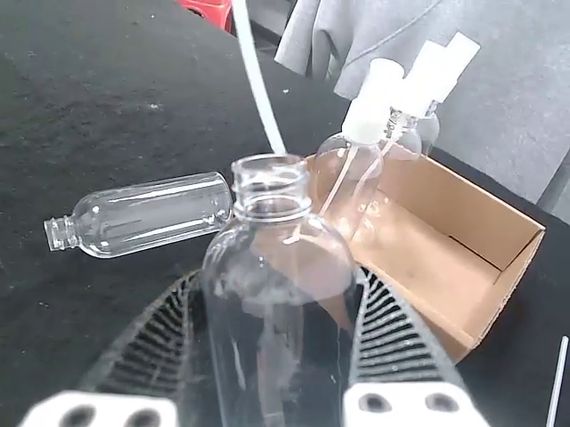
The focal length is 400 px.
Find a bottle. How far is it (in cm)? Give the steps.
Pixel: (127, 220)
Edge pixels: (131, 186), (147, 249)
Apparent size = sqrt((147 - 131)**2 + (249 - 186)**2) = 65 px
Real size ~ 4.2 cm
Depth = focal length * real size / apparent size = 400 * 4.2 / 65 = 25.8 cm
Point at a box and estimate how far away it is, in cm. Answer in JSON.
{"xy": [448, 244], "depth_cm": 32.2}
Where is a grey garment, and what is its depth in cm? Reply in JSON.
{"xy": [505, 124], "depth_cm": 57.2}
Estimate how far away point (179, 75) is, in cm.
44.3
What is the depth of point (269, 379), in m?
0.108
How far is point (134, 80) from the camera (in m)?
0.417
